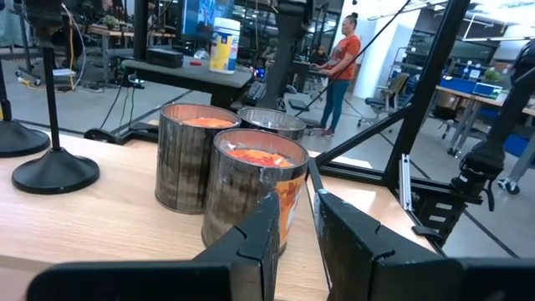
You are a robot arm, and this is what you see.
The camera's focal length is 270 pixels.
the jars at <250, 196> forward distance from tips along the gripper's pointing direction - 6.6 cm
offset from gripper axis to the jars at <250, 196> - Left 2.3 cm, down 3.5 cm
